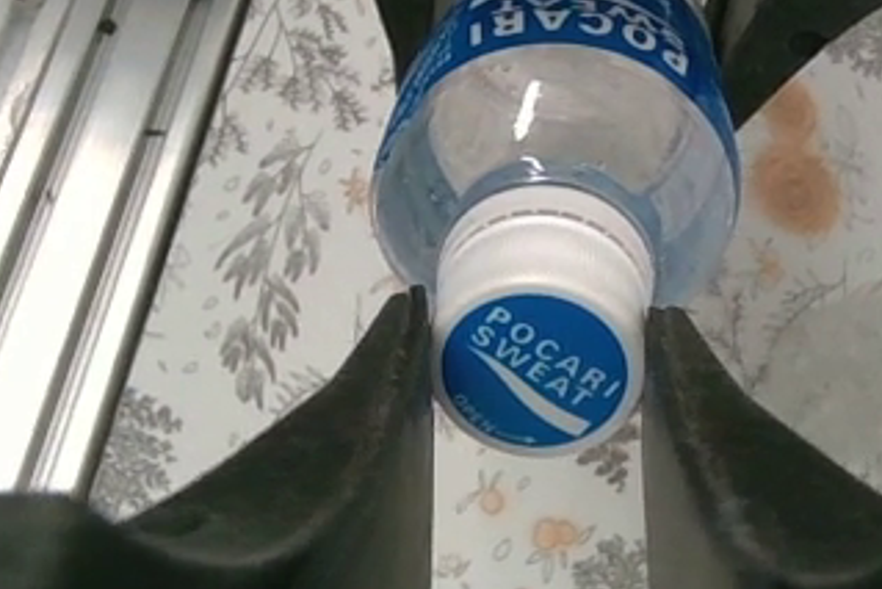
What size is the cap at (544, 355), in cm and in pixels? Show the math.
Actual span ≈ 3.6 cm
Opposite edges: (544, 186), (544, 452)
Span in the image = 452 − 186 = 266 px
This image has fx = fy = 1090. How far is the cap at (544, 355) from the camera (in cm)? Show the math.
Distance from the camera = focal length × actual span ÷ span in the image = 1090 × 3.6 ÷ 266 = 14.8 cm
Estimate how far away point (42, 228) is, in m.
0.394
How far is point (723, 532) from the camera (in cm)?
7.2
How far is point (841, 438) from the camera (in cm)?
46.3
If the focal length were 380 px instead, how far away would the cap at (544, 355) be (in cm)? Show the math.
Distance from the camera = focal length × actual span ÷ span in the image = 380 × 3.6 ÷ 266 = 5.1 cm
